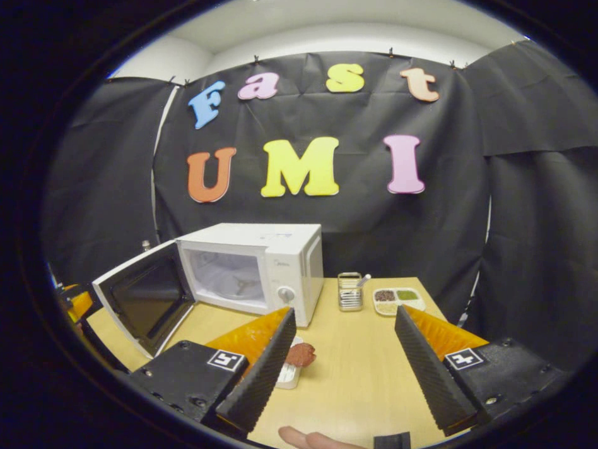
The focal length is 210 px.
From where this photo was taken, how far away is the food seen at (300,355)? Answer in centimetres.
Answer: 30.1
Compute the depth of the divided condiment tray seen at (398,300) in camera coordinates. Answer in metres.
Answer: 0.524
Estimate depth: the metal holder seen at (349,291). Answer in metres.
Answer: 0.590
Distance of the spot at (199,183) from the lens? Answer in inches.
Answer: 39.0
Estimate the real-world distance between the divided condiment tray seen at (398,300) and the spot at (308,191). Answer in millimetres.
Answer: 613
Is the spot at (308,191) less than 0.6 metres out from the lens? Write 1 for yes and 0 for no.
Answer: 0
